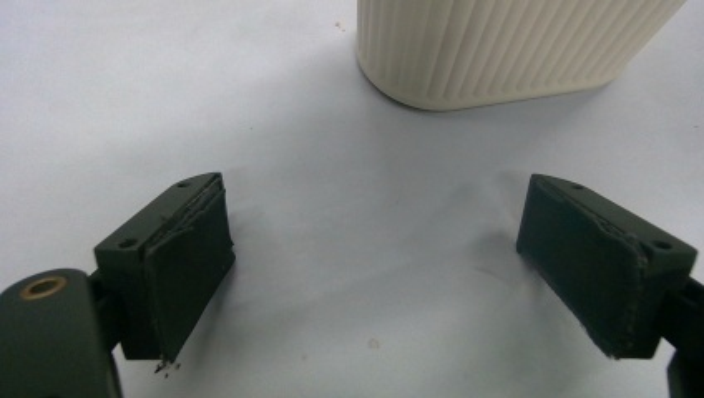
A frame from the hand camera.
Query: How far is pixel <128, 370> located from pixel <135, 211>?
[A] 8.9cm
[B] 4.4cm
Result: B
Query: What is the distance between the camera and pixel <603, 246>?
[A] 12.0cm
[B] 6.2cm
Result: B
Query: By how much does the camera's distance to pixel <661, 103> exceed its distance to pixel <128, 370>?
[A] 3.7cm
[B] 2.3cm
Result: A
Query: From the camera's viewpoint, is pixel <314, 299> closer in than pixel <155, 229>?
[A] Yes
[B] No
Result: B
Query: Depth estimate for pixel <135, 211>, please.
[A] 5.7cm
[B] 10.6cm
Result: B
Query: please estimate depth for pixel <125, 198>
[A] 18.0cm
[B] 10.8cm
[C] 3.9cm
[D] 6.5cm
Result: B
